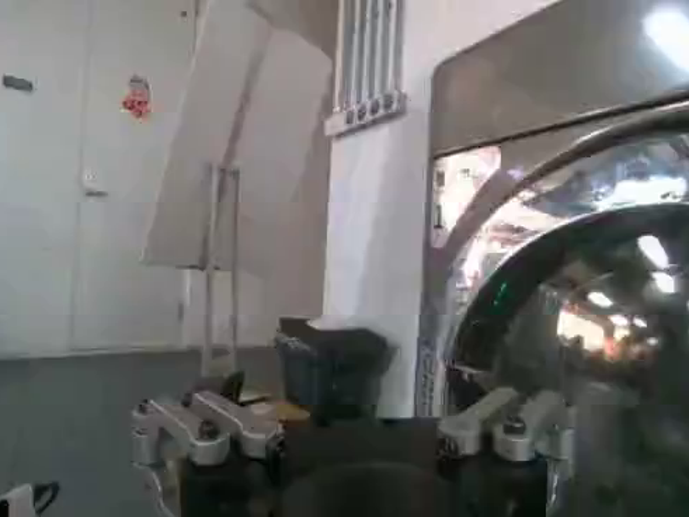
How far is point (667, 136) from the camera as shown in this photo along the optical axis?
436 millimetres

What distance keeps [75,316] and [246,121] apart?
1.989 meters

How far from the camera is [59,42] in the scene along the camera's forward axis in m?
2.750

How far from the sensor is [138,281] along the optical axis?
3.009 metres

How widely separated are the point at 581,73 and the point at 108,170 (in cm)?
301.4

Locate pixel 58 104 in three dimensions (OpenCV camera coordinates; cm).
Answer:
(-174.4, -93.3, 275.5)

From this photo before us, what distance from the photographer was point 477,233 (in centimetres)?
60.8

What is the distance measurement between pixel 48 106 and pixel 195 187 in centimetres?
190.9

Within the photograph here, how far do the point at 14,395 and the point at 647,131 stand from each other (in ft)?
8.211

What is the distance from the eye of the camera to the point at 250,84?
5.072 ft

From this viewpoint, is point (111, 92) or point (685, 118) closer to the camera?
point (685, 118)

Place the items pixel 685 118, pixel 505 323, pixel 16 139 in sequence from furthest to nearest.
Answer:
pixel 16 139 > pixel 505 323 > pixel 685 118

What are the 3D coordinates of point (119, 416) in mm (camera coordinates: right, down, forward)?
(-940, 659, 1883)

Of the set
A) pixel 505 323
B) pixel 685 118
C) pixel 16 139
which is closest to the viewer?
pixel 685 118

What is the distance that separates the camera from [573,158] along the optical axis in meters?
0.505

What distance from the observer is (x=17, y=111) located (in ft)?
8.656

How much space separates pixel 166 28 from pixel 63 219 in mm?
1448

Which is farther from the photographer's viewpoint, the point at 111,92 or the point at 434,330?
the point at 111,92

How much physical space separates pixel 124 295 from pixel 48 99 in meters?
1.272

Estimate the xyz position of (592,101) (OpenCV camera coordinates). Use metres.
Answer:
(0.255, -0.160, 0.487)

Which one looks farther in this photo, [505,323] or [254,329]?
[254,329]

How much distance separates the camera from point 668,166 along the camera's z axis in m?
0.438

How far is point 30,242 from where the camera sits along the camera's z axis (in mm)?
2676
